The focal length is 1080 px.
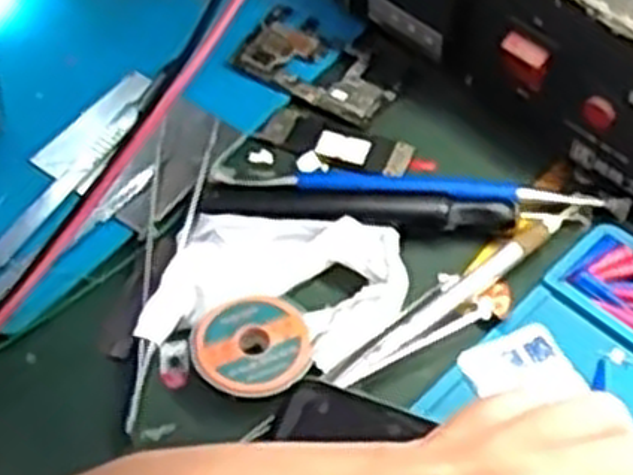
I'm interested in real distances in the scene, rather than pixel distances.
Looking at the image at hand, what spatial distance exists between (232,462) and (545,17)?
0.725ft

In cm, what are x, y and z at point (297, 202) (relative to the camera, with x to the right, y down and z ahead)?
(-0.8, -1.4, 43.6)

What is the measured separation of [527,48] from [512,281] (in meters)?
0.09

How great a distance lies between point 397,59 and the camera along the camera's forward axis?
494mm

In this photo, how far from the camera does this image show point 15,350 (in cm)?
41.0

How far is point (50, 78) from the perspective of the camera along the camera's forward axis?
0.50 m

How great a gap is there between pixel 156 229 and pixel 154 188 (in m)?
0.02

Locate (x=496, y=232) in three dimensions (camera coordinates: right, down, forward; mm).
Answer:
(71, -2, 431)

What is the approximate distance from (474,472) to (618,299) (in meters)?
0.16

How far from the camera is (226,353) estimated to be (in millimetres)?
399

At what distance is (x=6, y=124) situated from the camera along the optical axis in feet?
1.55

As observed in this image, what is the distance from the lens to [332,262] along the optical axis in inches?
16.79

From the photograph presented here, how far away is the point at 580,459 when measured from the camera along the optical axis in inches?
11.14

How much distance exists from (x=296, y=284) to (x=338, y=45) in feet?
0.43

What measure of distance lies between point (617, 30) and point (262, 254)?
156 mm

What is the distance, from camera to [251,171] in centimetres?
45.9

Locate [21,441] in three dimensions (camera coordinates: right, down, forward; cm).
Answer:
(-10.9, 7.5, 39.4)

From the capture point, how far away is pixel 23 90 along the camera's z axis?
489mm
